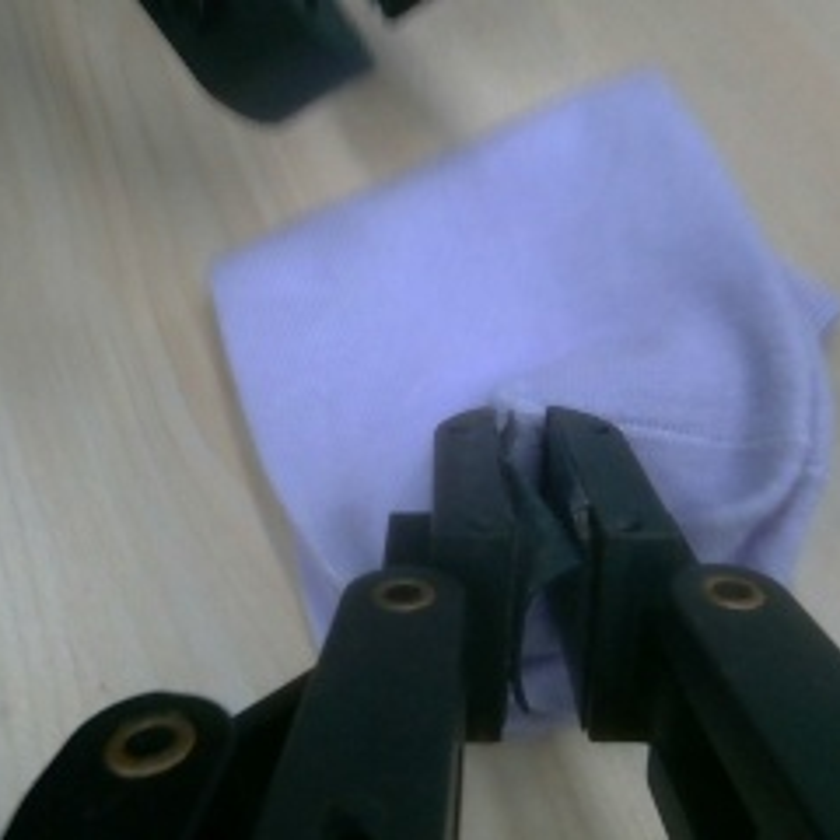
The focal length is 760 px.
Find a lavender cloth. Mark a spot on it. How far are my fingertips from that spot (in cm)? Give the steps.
Where the fingertips would meet: pixel (510, 464), depth: about 11.2 cm
Lavender cloth: pixel (551, 274), depth: about 10.6 cm
Forward = object depth - fingertip depth = 10.6 - 11.2 = -0.6 cm
Right of the fingertips: about 0.5 cm
Down from the fingertips: about -2.7 cm
Distance = sqrt(forward^2 + right^2 + down^2) = sqrt((-0.6)^2 + 0.5^2 + (-2.7)^2) = 2.8 cm
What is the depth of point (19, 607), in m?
0.12
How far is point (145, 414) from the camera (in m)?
0.14
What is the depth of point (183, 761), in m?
0.05
